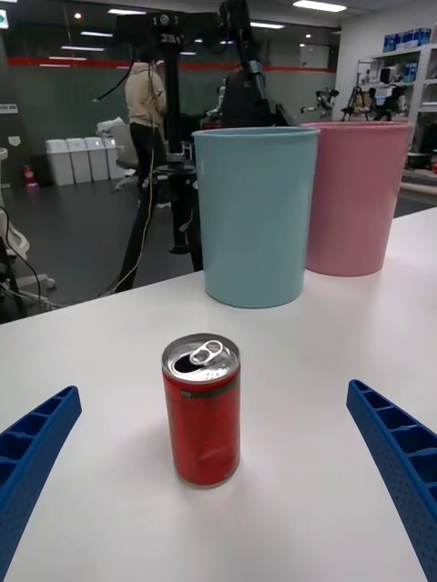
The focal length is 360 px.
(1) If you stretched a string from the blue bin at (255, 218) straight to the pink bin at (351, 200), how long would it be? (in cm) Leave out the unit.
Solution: 18.0
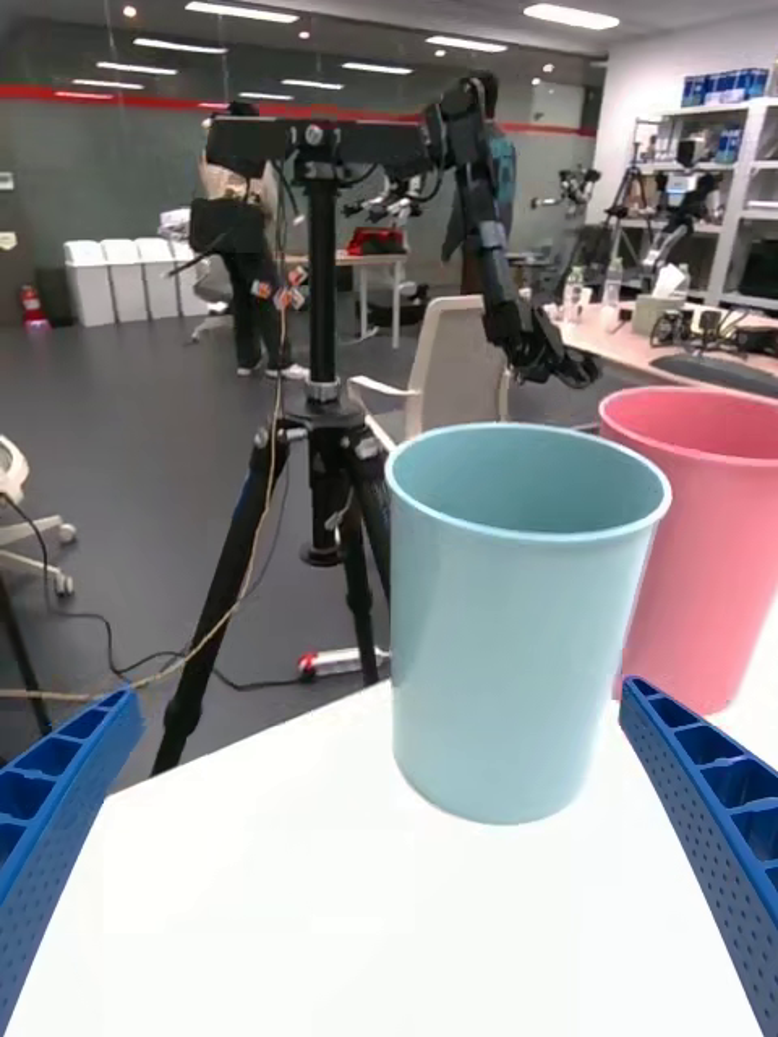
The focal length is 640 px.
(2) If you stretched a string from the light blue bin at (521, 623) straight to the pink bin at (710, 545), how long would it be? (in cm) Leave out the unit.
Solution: 18.0
